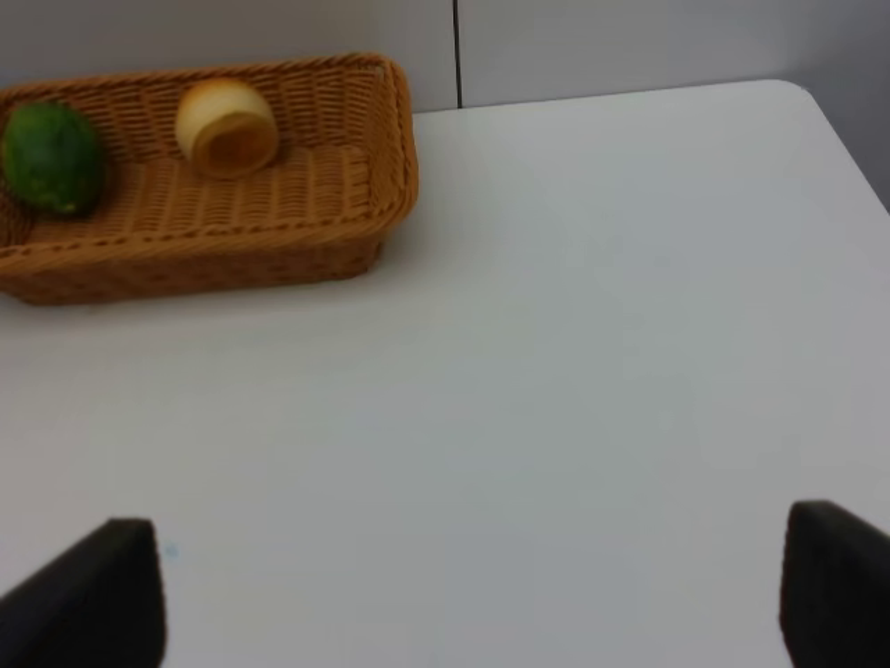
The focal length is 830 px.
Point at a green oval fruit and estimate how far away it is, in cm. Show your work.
Location: (53, 156)
Edges: (53, 103), (53, 212)
Apparent span = 212 - 103 = 109 px
Physical span: about 7.4 cm
Distance = focal length * physical span / apparent span = 830 * 7.4 / 109 = 56.3 cm
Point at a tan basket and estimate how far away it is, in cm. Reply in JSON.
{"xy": [295, 201], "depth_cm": 61.7}
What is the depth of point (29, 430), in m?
0.477
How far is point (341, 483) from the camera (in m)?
0.438
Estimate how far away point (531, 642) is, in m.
0.374
